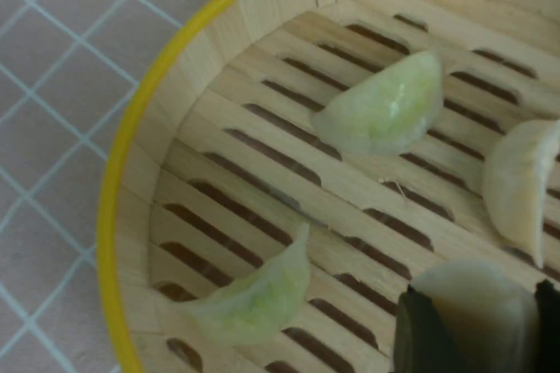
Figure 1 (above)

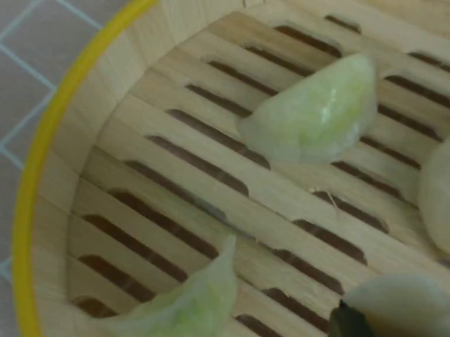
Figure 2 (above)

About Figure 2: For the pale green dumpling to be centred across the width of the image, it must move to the left.
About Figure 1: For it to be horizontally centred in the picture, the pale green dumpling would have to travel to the left.
